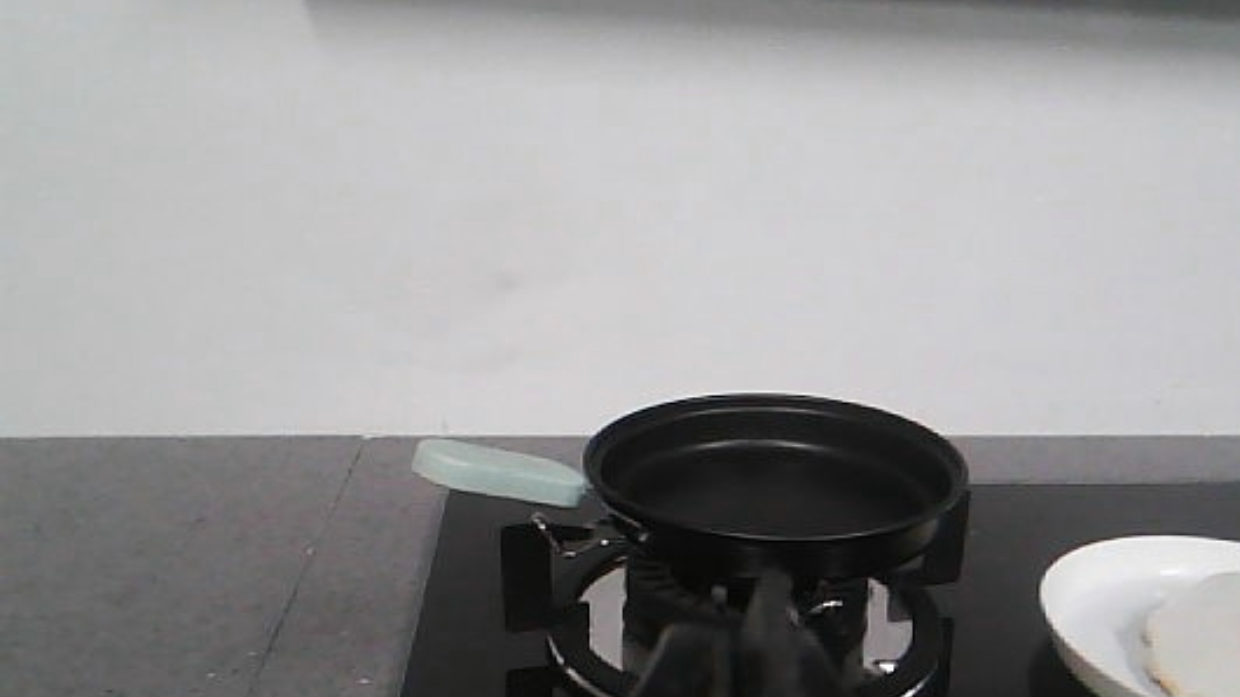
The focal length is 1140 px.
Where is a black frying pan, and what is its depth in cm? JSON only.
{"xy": [735, 487], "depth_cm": 54.1}
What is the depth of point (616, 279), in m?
0.731
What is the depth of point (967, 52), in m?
0.703
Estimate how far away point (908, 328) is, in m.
0.774
